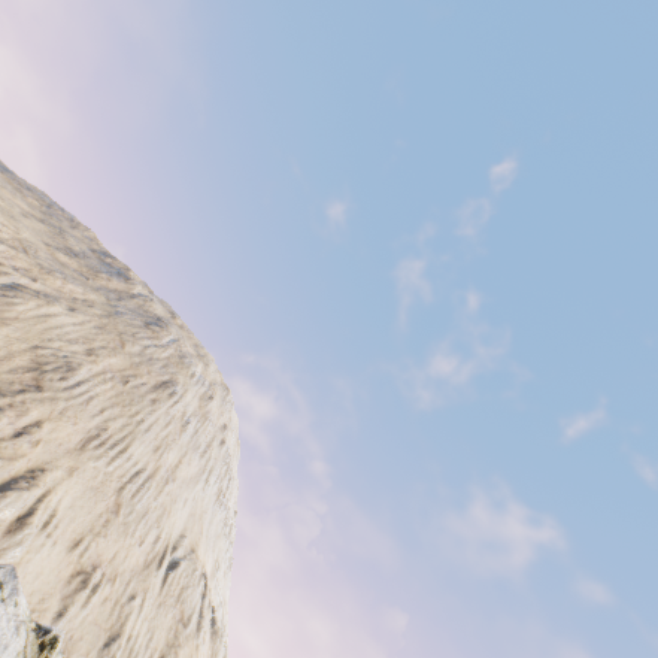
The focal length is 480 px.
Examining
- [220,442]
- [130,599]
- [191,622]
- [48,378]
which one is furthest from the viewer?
[220,442]

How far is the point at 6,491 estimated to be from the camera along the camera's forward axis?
31909 millimetres

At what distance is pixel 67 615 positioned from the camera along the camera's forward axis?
33215 millimetres

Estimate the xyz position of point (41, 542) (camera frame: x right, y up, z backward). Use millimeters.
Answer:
(-19548, -14653, -33915)

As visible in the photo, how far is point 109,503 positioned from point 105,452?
4650mm

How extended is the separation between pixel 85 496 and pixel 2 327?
50.4ft

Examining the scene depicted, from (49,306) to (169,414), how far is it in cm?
1838

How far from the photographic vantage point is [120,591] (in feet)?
131

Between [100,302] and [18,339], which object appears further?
[100,302]

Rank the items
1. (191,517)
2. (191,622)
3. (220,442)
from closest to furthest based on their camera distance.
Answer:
(191,622)
(191,517)
(220,442)

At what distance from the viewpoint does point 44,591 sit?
107ft

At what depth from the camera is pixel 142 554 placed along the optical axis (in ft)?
149

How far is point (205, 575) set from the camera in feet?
187

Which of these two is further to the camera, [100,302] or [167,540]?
[100,302]

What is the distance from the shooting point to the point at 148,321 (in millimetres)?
71016

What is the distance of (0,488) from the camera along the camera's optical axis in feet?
105

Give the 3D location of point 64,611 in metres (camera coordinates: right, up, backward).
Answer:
(-17.77, -19.12, -33.22)

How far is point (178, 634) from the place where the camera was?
4483 cm

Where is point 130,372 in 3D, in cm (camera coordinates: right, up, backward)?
(-2280, -524, -5728)

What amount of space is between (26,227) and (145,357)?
65.0ft

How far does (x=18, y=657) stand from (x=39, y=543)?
22.4 m

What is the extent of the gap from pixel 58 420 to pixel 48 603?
14.5 metres

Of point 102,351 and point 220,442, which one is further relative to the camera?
point 220,442
